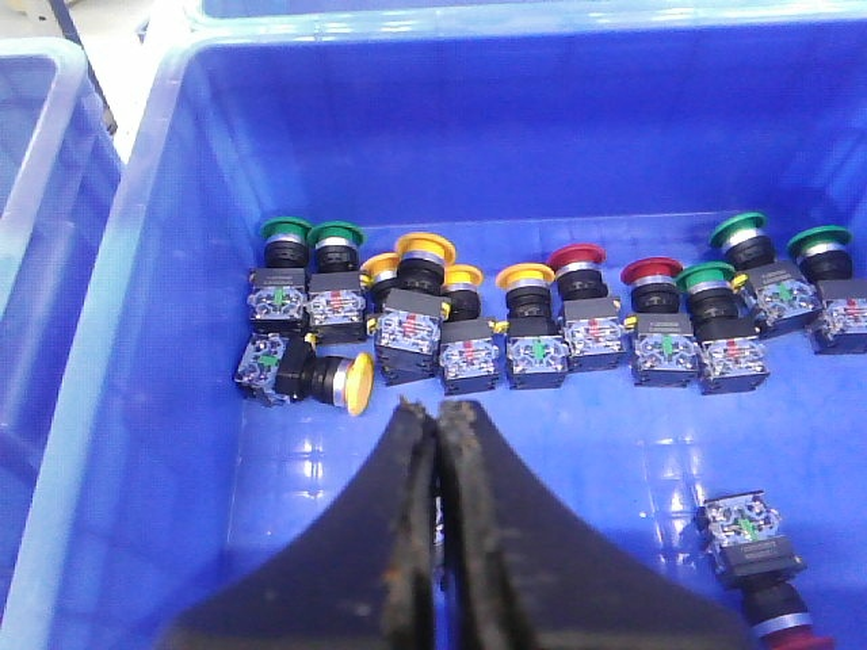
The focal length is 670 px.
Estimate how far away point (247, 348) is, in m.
0.413
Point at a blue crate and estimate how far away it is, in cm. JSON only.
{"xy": [58, 159], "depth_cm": 31.6}
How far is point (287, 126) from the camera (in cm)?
39.3
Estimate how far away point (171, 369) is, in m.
0.306
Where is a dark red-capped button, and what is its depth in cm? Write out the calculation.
Location: (645, 267)
Endpoints: (621, 274), (678, 264)
Span in pixels = sqrt((678 - 621)^2 + (274 - 264)^2) = 58 px
Real span ≈ 3.5 cm
Depth = focal length * real span / span in pixels = 670 * 3.5 / 58 = 40.4 cm
